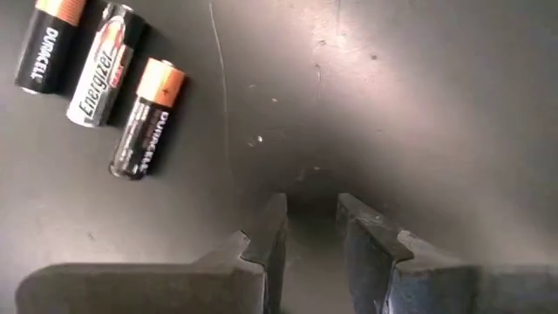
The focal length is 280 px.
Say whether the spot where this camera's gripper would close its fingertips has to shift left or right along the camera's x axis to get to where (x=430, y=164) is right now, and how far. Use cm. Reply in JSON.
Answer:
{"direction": "right", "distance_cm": 4.9}

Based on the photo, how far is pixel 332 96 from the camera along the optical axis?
115 millimetres

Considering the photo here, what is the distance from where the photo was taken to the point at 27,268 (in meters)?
0.134

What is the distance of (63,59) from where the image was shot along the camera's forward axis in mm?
125

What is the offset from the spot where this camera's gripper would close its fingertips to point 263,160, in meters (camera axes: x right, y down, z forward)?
(-0.017, -0.018, 0.010)

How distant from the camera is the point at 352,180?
11.6cm

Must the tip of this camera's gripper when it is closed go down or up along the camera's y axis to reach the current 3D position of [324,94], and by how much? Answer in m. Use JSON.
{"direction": "up", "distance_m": 0.045}

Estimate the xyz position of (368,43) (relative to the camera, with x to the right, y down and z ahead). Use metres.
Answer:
(0.035, -0.046, 0.112)

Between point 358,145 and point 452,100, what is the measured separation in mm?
39

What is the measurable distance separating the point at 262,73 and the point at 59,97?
0.094m

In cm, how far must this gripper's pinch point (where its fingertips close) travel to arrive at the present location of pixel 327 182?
1.5

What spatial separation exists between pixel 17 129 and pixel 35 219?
1.69 inches

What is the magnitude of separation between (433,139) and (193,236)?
10.8 cm

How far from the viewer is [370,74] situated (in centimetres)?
11.2

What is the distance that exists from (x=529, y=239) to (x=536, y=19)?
0.083 m

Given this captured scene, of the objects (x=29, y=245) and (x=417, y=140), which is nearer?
(x=417, y=140)

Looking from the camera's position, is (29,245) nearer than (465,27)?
No

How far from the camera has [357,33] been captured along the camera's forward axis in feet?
0.368

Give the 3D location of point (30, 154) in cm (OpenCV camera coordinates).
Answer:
(-11.6, -0.2, 13.0)

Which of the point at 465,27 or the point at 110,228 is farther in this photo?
the point at 110,228

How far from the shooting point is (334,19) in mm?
113

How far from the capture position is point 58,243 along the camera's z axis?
0.432ft

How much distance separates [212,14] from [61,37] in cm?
6.7

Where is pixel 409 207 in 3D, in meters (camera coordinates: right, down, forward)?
(0.052, 0.019, 0.114)

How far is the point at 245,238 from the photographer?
0.228ft
